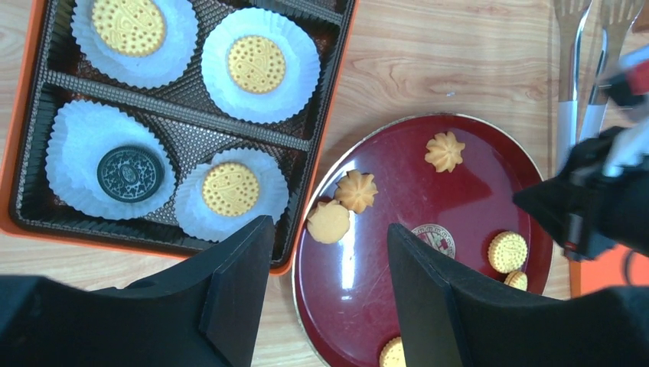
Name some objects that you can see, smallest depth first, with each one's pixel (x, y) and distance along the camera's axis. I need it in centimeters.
- black compartment tray: [181, 112]; 24.1 cm
- round beige cookie: [128, 27]; 24.9 cm
- white paper liner: [83, 132]; 25.0 cm
- white paper liner: [168, 63]; 25.8 cm
- black round cookie: [129, 173]; 26.1 cm
- white paper liner: [193, 215]; 27.8 cm
- round beige cookie: [256, 64]; 27.8 cm
- round beige cookie: [229, 189]; 28.5 cm
- white paper liner: [299, 83]; 28.7 cm
- round beige cookie: [327, 223]; 30.7 cm
- flower-shaped cookie: [356, 191]; 31.9 cm
- dark red round plate: [346, 305]; 33.9 cm
- flower-shaped cookie: [445, 151]; 33.9 cm
- round beige cookie: [507, 251]; 37.2 cm
- metal tongs: [617, 17]; 39.0 cm

